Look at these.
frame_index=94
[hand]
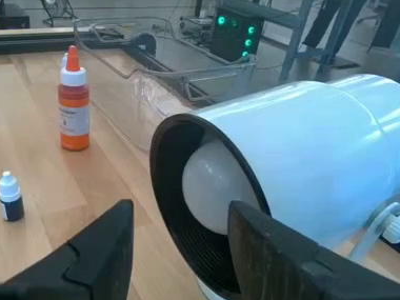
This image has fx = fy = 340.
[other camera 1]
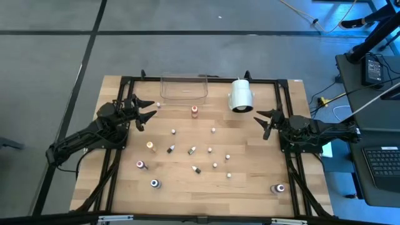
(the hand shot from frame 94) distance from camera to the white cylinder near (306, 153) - 16.7 cm
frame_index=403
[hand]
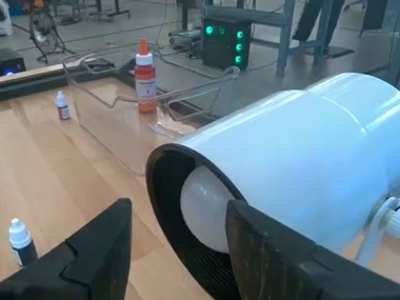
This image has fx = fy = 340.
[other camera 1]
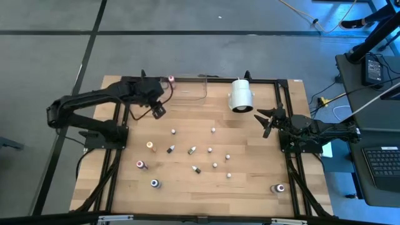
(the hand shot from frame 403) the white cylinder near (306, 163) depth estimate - 17.4 cm
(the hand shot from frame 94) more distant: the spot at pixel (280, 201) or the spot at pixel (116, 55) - the spot at pixel (116, 55)
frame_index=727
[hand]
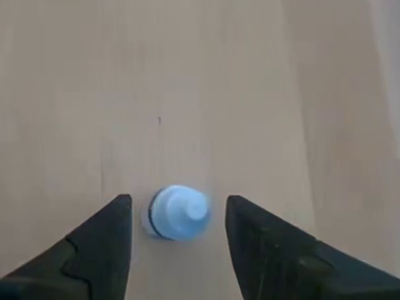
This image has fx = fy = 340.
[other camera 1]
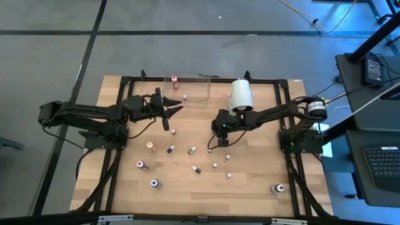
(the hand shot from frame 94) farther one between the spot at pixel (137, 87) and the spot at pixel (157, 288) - the spot at pixel (137, 87)
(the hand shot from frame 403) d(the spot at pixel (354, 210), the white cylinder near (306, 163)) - 3.8 cm
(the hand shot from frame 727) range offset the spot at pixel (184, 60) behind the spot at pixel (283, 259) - 8.1 cm
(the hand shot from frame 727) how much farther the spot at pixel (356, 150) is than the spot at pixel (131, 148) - 3.2 cm
